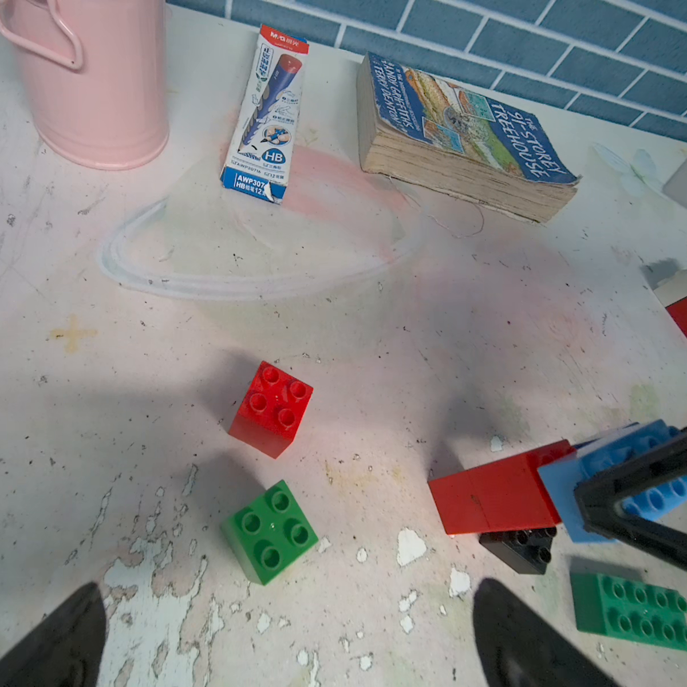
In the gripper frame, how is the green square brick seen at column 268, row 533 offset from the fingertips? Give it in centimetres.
0.9 cm left, then 5.5 cm down, then 6.3 cm forward
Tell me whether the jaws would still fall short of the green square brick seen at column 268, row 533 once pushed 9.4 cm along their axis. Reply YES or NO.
NO
